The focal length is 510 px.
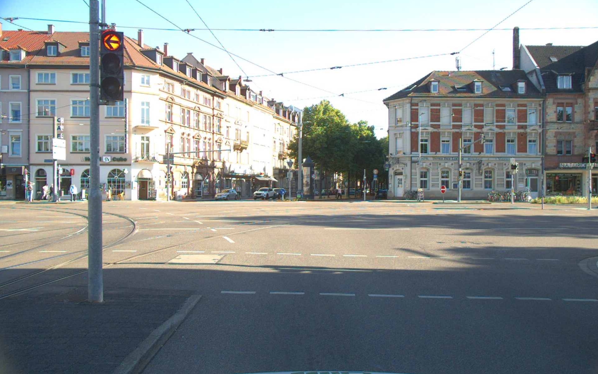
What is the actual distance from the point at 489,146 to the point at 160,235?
170 feet

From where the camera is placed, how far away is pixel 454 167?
57.8 meters

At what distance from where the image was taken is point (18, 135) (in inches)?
2254

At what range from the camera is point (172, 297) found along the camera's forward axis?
666 centimetres

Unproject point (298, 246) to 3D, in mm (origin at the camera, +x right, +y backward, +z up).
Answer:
(-5, -12006, -1340)

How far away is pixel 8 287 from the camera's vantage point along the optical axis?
23.1 ft

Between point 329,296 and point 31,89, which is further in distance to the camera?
point 31,89

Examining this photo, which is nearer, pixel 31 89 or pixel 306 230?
pixel 306 230

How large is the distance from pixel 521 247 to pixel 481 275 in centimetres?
445

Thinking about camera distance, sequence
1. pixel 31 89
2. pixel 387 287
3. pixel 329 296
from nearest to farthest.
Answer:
pixel 329 296 < pixel 387 287 < pixel 31 89

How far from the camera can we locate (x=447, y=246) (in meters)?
12.6

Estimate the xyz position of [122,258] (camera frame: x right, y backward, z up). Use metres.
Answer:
(-3.37, -9.72, -1.30)

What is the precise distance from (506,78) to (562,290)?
59.3m

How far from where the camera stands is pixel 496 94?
57.7 m

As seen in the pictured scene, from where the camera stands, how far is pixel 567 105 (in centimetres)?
5813

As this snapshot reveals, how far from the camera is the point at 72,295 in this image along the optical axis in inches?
256

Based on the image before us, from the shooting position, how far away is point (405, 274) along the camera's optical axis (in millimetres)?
8637

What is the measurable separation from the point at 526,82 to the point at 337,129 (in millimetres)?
24227

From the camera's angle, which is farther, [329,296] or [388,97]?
[388,97]

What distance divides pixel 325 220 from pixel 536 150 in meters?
46.7

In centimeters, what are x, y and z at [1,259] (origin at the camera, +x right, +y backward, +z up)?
(-561, -961, -130)

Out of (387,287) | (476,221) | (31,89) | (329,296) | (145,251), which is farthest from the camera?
(31,89)

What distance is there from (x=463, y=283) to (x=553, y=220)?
50.4 ft
